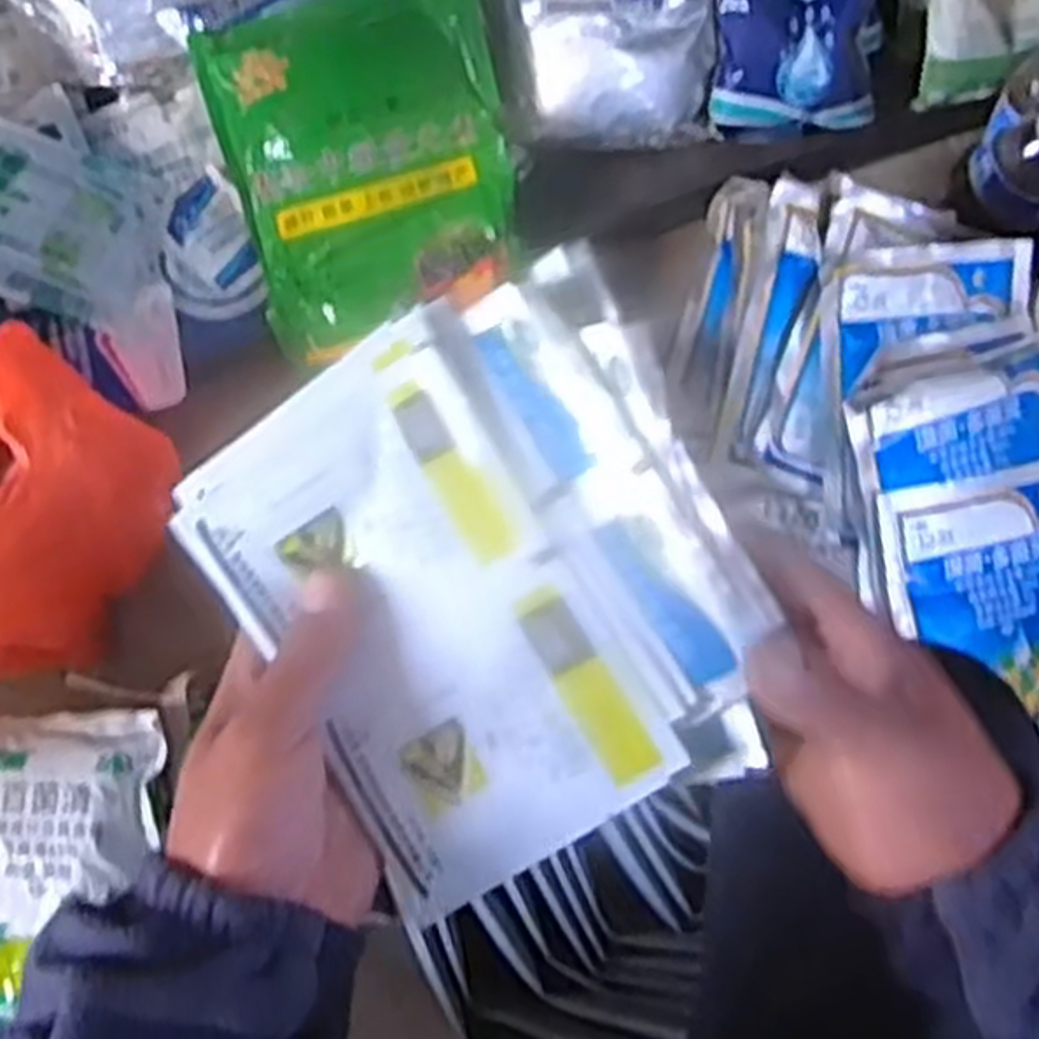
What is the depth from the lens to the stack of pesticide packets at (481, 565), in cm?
45.3
